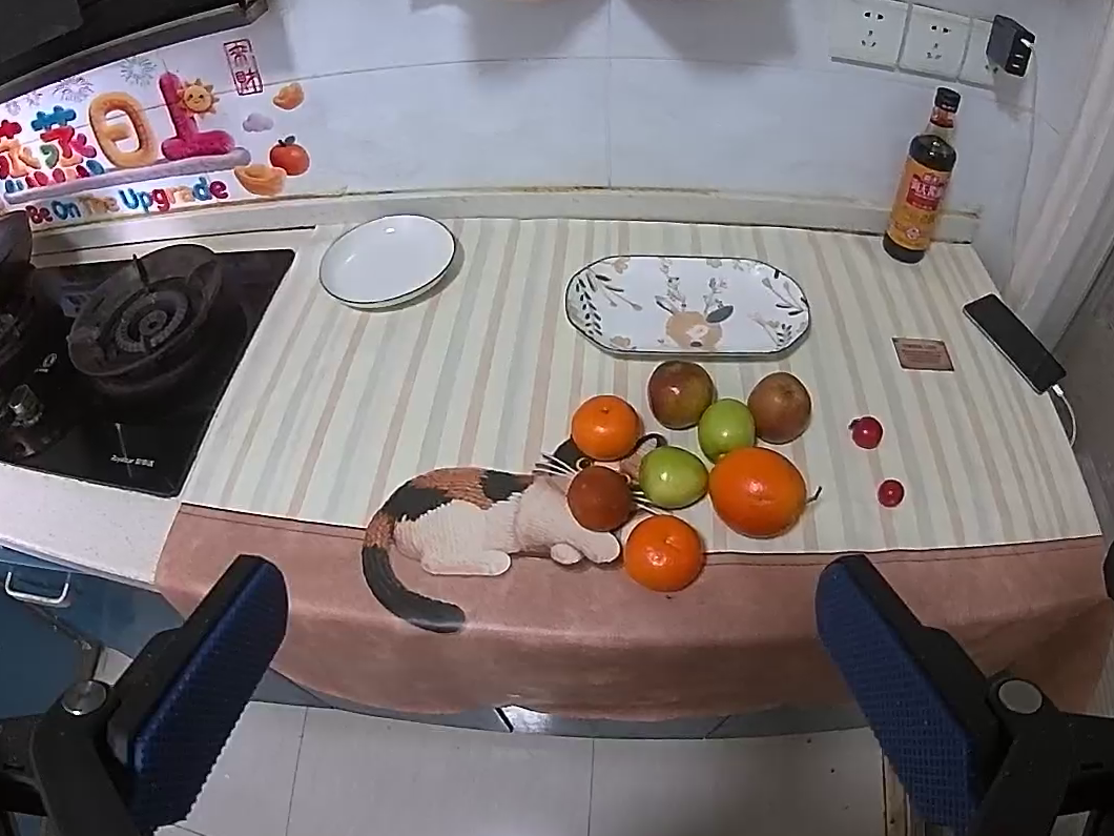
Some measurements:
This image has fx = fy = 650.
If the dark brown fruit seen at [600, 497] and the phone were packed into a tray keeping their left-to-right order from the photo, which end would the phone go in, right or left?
right

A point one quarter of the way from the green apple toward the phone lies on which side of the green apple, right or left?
right

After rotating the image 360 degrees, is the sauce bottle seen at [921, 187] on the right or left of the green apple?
right

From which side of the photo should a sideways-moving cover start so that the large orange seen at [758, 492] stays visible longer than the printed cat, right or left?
left

